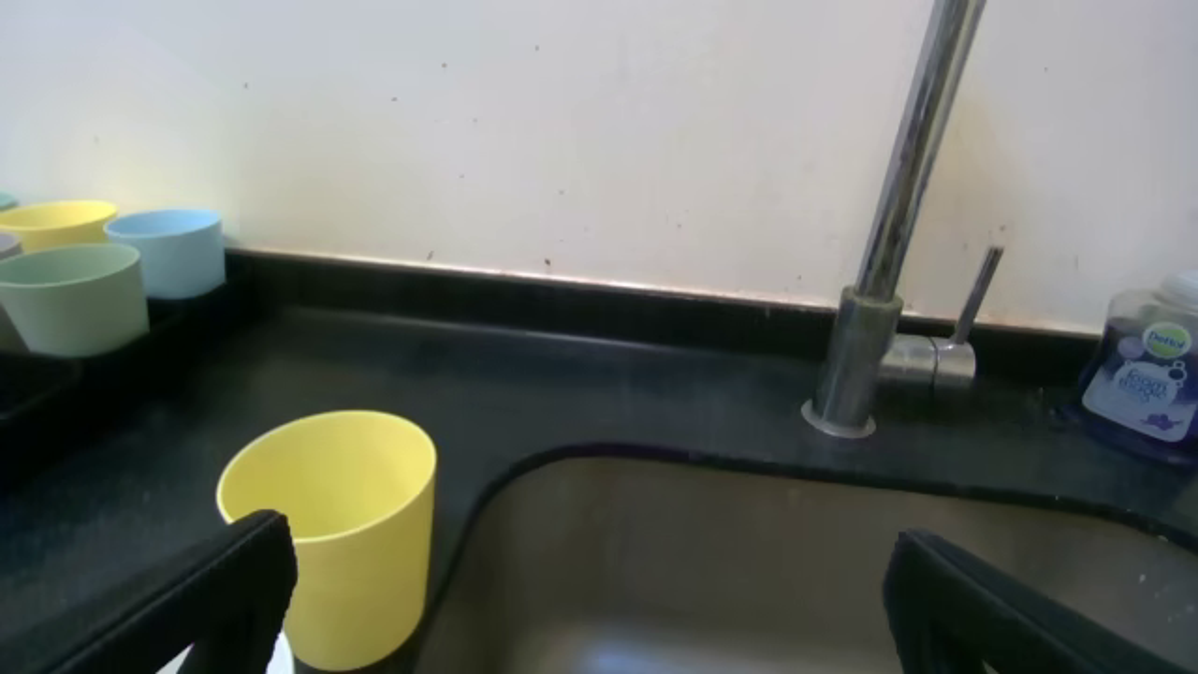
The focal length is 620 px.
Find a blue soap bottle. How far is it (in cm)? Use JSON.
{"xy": [1137, 394], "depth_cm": 41.4}
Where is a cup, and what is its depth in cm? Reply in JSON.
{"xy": [339, 468], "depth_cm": 26.1}
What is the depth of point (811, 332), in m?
0.491
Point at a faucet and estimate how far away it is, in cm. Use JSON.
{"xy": [875, 354], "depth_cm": 38.5}
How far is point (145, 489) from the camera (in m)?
0.328
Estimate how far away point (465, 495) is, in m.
0.336
